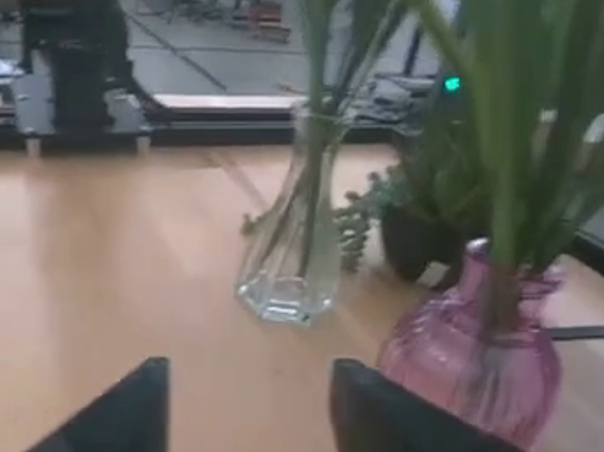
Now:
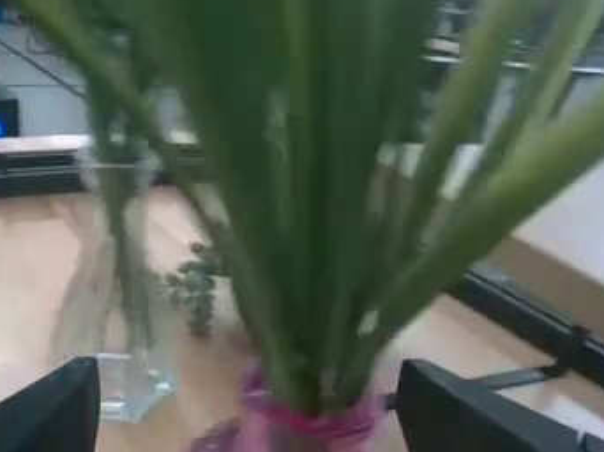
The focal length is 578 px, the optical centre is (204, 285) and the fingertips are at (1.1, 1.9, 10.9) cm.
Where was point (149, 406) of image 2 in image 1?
[316, 316]
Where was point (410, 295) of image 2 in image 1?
out of view
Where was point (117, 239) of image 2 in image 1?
[315, 178]
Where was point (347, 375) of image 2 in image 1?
[544, 249]
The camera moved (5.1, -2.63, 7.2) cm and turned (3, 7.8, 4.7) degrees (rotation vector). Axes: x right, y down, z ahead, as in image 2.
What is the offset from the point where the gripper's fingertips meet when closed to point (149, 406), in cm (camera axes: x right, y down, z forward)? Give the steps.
In image 1: (316, 316)
Lens distortion: small
Corrected for the turn = (316, 316) rotated by (-3, -7.8, -4.7) degrees = (240, 340)
Disparity in x = 240 - 149 = 91 px
Pixels from centre = 240 - 204 = 36 px
Depth = (focal length · move right - pixels from centre · move ahead) / disparity = (578 · 5.1 - 36 · 7.2) / 91 = (2947.8 - 259.2) / 91 = 2688.6 / 91 = 29.5 cm
Right of the camera = (x - centre x) · depth / focal length = (149 - 204) · 29.5 / 578 = -2.8 cm
Down from the camera = (y - centre y) · depth / focal length = (406 - 285) · 29.5 / 578 = 6.2 cm
From the fingertips = (right, down, depth) - fingertips = (-2.8, 6.2, 29.5) - (1.1, 1.9, 10.9) = (-3.9, 4.3, 18.6) cm
Between the fingers? no
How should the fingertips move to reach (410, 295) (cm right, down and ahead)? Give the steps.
In image 1: out of view, so can't triangulate
Depth ≈ 9.3 cm
Right of the camera = (x - centre x) · depth / focal length = (410 - 204) · 9.3 / 578 = 3.3 cm
Down from the camera = (y - centre y) · depth / focal length = (295 - 285) · 9.3 / 578 = 0.2 cm
From the fingertips = (right, down, depth) - fingertips = (3.3, 0.2, 9.3) - (1.1, 1.9, 10.9) = (2.2, -1.7, -1.6) cm
Between the fingers? no
